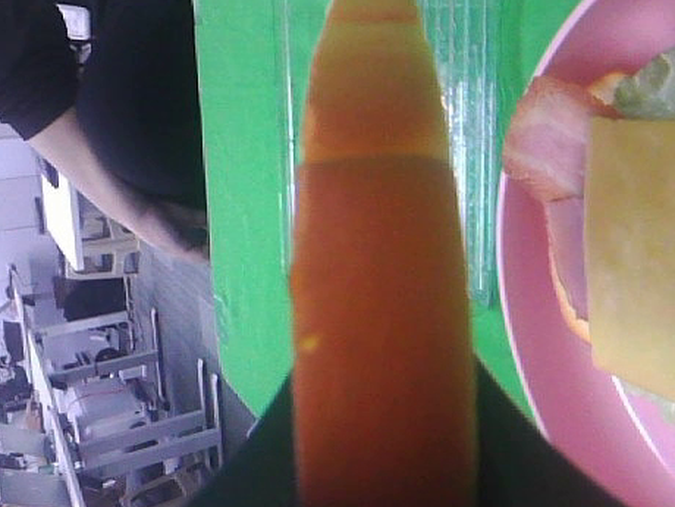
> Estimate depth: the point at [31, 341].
158.1 inches
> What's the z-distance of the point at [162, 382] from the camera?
168.0 inches
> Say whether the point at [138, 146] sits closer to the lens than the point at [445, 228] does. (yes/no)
No
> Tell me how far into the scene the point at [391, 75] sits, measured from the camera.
3.7 inches
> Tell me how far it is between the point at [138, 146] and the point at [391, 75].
32.1 inches
